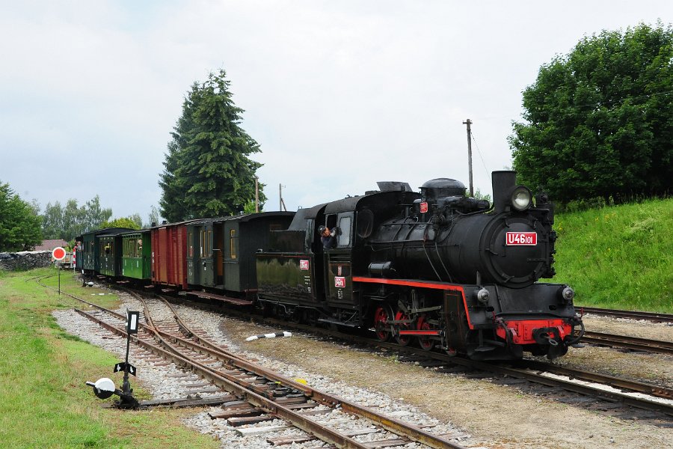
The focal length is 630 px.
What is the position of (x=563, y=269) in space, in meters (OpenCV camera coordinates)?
(8.08, 1.61, 22.44)

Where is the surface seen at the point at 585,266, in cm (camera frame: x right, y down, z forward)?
(860, 144, 2181)

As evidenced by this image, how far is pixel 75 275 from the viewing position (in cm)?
4622

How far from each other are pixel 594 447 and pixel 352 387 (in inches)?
146

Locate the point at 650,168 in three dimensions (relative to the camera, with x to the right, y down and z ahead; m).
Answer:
(12.94, -2.33, 26.00)

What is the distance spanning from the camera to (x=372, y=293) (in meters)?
11.9

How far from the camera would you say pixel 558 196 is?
28.0 m

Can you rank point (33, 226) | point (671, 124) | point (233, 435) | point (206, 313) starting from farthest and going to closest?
point (33, 226), point (671, 124), point (206, 313), point (233, 435)

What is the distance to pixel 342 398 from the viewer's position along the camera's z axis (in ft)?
25.9

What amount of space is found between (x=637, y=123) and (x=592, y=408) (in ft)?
70.1

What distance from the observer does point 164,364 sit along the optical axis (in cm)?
1097

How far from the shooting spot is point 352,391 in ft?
27.8

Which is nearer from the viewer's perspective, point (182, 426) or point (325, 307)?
point (182, 426)

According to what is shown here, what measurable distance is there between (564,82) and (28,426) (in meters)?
27.6

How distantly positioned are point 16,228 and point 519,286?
193 feet

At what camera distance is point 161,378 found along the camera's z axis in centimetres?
976

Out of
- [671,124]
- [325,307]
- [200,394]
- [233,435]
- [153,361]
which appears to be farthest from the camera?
[671,124]

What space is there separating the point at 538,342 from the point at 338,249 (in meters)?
4.67

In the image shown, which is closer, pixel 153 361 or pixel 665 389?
pixel 665 389

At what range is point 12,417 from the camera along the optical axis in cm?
644

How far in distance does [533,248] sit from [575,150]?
18.6 meters

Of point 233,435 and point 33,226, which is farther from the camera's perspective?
point 33,226

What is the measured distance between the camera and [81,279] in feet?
132
